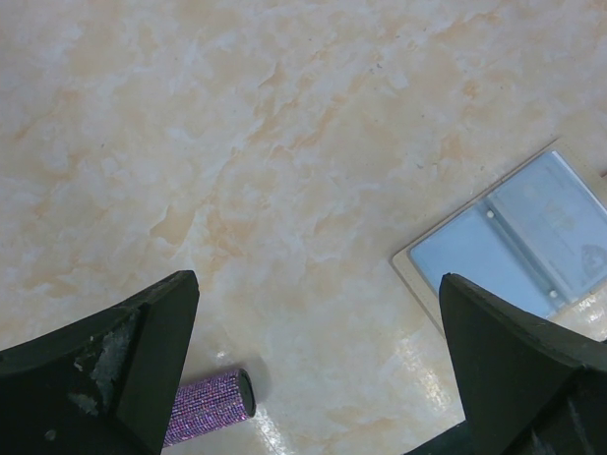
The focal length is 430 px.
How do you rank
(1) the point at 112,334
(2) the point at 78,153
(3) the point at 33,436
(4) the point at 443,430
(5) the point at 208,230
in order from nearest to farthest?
(3) the point at 33,436, (1) the point at 112,334, (4) the point at 443,430, (5) the point at 208,230, (2) the point at 78,153

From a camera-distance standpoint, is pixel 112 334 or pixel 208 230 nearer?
pixel 112 334

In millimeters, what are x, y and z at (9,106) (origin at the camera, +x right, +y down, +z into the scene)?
(-266, -110, 389)

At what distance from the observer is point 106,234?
0.362m

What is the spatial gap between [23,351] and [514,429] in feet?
0.332

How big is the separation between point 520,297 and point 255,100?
0.256 m

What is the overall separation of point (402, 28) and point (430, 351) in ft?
0.832

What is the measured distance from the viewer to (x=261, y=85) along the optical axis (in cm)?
35.3

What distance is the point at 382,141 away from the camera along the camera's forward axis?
13.11 inches

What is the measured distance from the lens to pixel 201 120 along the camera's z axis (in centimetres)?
35.8

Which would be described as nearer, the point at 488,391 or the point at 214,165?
the point at 488,391

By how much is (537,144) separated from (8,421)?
34.7 centimetres

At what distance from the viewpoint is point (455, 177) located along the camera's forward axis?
1.055ft

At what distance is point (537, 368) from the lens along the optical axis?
81mm

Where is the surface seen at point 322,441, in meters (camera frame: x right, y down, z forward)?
(0.014, 0.162, 0.319)

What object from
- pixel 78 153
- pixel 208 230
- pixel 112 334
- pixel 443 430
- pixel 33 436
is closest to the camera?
pixel 33 436

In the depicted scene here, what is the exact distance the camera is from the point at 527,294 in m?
0.300

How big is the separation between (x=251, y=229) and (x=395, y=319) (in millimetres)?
133

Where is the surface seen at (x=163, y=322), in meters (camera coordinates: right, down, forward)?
(-0.039, 0.026, 0.118)

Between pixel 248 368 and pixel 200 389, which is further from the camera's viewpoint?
pixel 248 368

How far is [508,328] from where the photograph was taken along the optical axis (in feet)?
0.308

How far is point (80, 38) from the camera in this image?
38.4 cm

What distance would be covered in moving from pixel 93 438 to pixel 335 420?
0.265m
